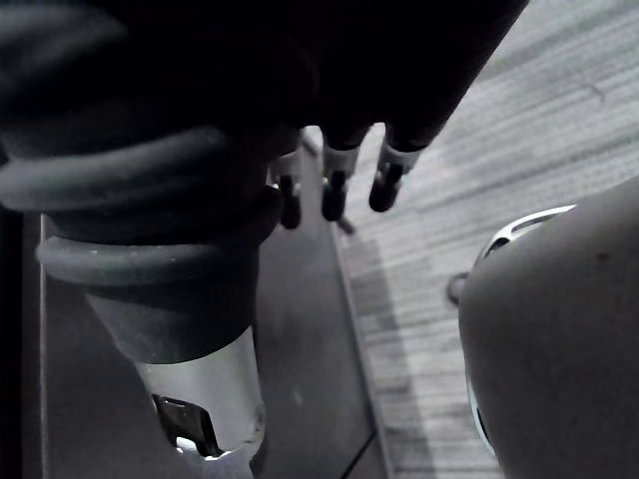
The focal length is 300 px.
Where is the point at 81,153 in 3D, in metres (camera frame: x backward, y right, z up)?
(-0.045, -0.035, 0.015)

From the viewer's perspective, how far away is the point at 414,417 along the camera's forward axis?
1.728ft

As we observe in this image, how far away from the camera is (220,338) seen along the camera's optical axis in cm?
7.3

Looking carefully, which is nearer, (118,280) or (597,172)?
(118,280)

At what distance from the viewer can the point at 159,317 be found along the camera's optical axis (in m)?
0.064

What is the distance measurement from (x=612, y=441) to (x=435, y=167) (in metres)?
0.526

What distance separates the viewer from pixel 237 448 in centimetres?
8.8

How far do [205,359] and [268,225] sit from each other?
36mm

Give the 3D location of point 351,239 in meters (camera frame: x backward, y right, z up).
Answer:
(-0.634, 0.085, 0.024)

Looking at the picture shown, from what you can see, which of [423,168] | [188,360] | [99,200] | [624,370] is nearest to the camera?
[99,200]

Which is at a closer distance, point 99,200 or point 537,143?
point 99,200

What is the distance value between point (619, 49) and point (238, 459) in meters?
0.730

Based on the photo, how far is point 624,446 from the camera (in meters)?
0.113

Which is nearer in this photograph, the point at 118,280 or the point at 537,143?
the point at 118,280

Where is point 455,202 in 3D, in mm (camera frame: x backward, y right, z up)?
(-544, 259, 87)

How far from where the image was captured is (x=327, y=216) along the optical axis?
0.548ft

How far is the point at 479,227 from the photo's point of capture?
51.9 centimetres

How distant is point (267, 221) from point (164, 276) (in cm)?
2.3

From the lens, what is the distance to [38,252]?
2.26 inches

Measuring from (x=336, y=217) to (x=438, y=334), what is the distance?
1.458ft

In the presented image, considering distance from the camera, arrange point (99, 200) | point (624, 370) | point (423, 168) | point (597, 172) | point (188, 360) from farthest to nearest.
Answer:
point (423, 168) > point (597, 172) > point (624, 370) > point (188, 360) > point (99, 200)

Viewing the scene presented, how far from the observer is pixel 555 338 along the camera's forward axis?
0.429 feet

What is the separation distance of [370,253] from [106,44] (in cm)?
59.0
